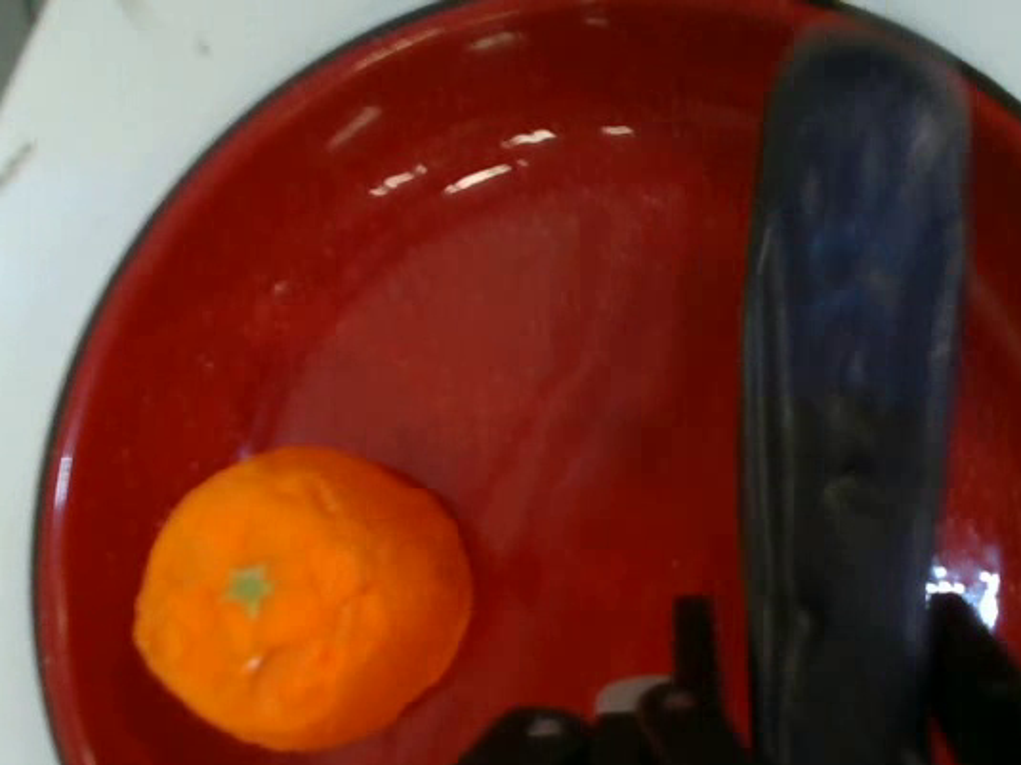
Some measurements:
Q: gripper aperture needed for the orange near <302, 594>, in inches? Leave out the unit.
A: 2.7
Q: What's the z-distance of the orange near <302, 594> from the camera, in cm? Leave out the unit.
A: 21.6
